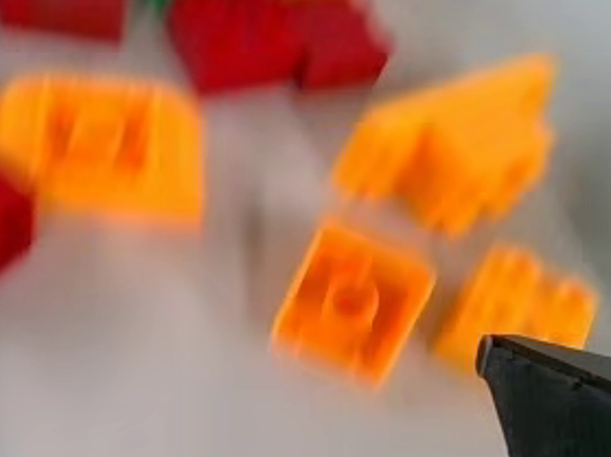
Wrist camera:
- depth reading for the surface at column 220, row 86 (meters): 0.24
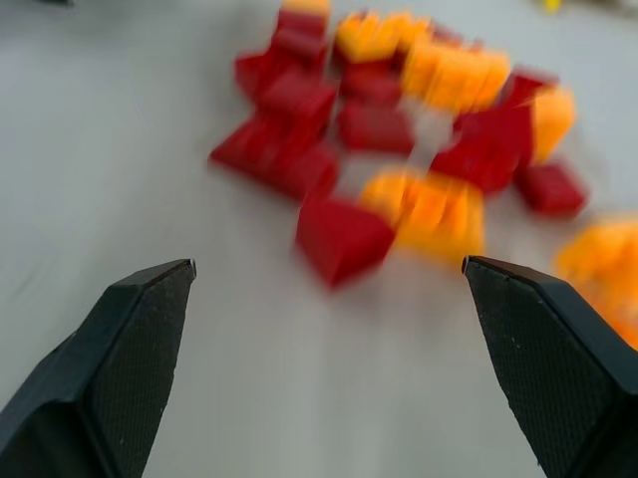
- depth reading for the surface at column 132, row 279 (meters): 0.08
